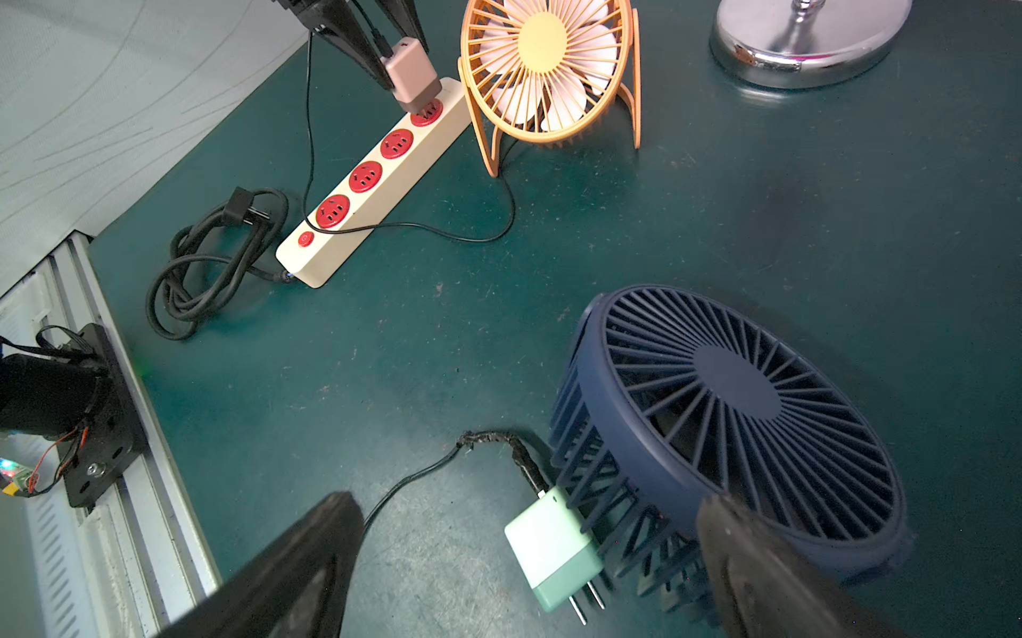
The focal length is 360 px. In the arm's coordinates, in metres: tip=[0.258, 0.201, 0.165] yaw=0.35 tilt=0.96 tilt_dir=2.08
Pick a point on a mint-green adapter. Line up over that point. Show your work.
Mint-green adapter: pixel (552, 552)
Spot straight below the gripper: (572, 513)
Gap right in the picture: about -0.013 m
Gap up in the picture: about -0.018 m
Picture right, in the arm's axes = (cos(yaw), sin(yaw)) = (cos(0.35), sin(0.35)) = (0.939, 0.343)
Picture up, in the arm's axes = (-sin(yaw), cos(yaw)) = (-0.343, 0.939)
Move = gap right * picture right + gap up * picture up = -0.013 * (0.939, 0.343) + (-0.018) * (-0.343, 0.939) = (-0.006, -0.021) m
New position = tip + move = (0.258, 0.201) + (-0.006, -0.021) = (0.252, 0.180) m
Length of the move = sqrt((-0.006)^2 + (-0.021)^2) = 0.022 m
Lined up already (within 0.02 m)? 0.022 >= 0.02, so no
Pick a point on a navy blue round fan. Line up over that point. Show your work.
Navy blue round fan: pixel (735, 408)
Spot straight below the gripper: (572, 513)
Gap right in the picture: about 0.075 m
Gap up in the picture: about 0.036 m
Picture right, in the arm's axes = (cos(yaw), sin(yaw)) = (cos(0.35), sin(0.35)) = (0.939, 0.343)
Picture up, in the arm's axes = (-sin(yaw), cos(yaw)) = (-0.343, 0.939)
Move = gap right * picture right + gap up * picture up = 0.075 * (0.939, 0.343) + 0.036 * (-0.343, 0.939) = (0.058, 0.060) m
New position = tip + move = (0.258, 0.201) + (0.058, 0.060) = (0.316, 0.261) m
Length of the move = sqrt(0.058^2 + 0.060^2) = 0.083 m
Lined up already (within 0.02 m)? 0.083 >= 0.02, so no
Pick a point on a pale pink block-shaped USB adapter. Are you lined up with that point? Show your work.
Pale pink block-shaped USB adapter: pixel (412, 74)
Spot straight below the gripper: (572, 513)
Gap right in the picture: about -0.118 m
Gap up in the picture: about 0.327 m
Picture right, in the arm's axes = (cos(yaw), sin(yaw)) = (cos(0.35), sin(0.35)) = (0.939, 0.343)
Picture up, in the arm's axes = (-sin(yaw), cos(yaw)) = (-0.343, 0.939)
Move = gap right * picture right + gap up * picture up = -0.118 * (0.939, 0.343) + 0.327 * (-0.343, 0.939) = (-0.223, 0.267) m
New position = tip + move = (0.258, 0.201) + (-0.223, 0.267) = (0.035, 0.468) m
Length of the move = sqrt((-0.223)^2 + 0.267^2) = 0.348 m
Lined up (within 0.02 m)? 0.348 >= 0.02, so no
